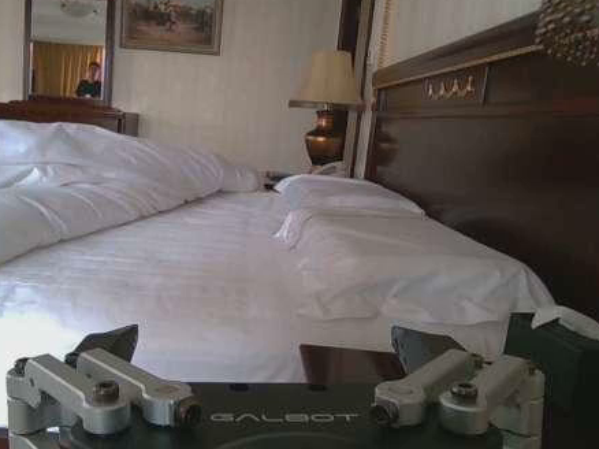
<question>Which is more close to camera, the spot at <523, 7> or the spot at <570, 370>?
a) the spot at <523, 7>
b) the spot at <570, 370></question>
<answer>b</answer>
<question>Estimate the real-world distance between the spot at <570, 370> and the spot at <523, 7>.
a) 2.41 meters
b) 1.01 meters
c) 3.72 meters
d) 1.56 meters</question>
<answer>b</answer>
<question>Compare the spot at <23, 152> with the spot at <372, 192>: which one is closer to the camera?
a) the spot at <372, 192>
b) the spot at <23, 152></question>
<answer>b</answer>
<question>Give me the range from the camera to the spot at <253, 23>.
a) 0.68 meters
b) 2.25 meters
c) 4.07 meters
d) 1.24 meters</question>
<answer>c</answer>
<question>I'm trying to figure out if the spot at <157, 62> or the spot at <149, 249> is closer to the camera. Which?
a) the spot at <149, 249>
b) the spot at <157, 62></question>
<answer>a</answer>
